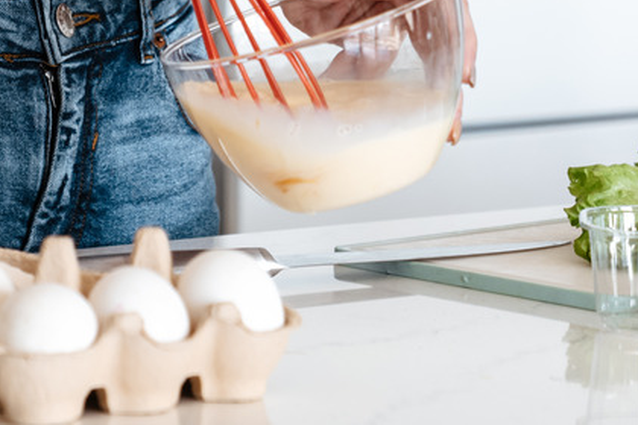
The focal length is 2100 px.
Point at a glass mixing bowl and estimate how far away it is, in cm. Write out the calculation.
Pixel: (356, 85)
Opposite edges: (192, 122), (462, 64)
Apparent span = √((462 − 192)² + (122 − 64)²) = 276 px
Actual span ≈ 13.5 cm
Distance from the camera = focal length × actual span ÷ apparent span = 2100 × 13.5 ÷ 276 = 102.7 cm
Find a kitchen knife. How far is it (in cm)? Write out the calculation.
Pixel: (333, 258)
Opposite edges: (82, 258), (565, 240)
Apparent span = √((565 − 82)² + (258 − 240)²) = 483 px
Actual span ≈ 27.7 cm
Distance from the camera = focal length × actual span ÷ apparent span = 2100 × 27.7 ÷ 483 = 120.4 cm
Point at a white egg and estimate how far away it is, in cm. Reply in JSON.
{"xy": [46, 321], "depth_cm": 86.8}
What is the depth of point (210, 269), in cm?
92.2
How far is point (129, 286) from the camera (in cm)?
89.7
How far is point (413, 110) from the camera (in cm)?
103.1
